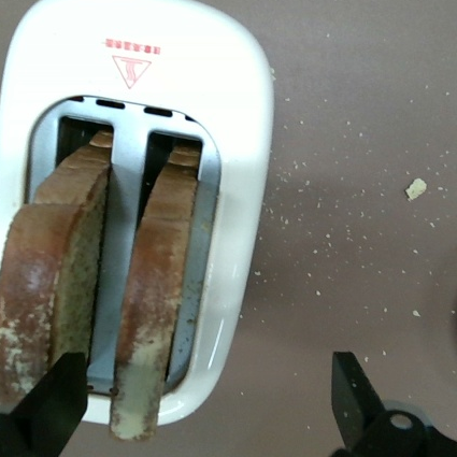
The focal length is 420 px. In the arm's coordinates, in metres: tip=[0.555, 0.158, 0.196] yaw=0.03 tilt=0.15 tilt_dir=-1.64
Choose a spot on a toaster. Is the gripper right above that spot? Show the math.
Toaster: at (233, 102)
Going straight down, the gripper lands at: (217, 309)
Gap right in the picture ≈ 0.010 m
Gap up in the picture ≈ 0.099 m
Picture right, in the arm's axes = (cos(yaw), sin(yaw)) = (cos(0.03), sin(0.03)) = (1.000, 0.030)
Picture up, in the arm's axes = (-sin(yaw), cos(yaw)) = (-0.030, 1.000)
Move = gap right × picture right + gap up × picture up = 0.010 × (1.000, 0.030) + 0.099 × (-0.030, 1.000) = (0.007, 0.099) m
Target = tip + move = (0.555, 0.158) + (0.007, 0.099) = (0.562, 0.257) m
Distance to move = √(0.007² + 0.099²) = 0.099 m
Lined up (within 0.02 m)? 0.099 ≥ 0.02, so no
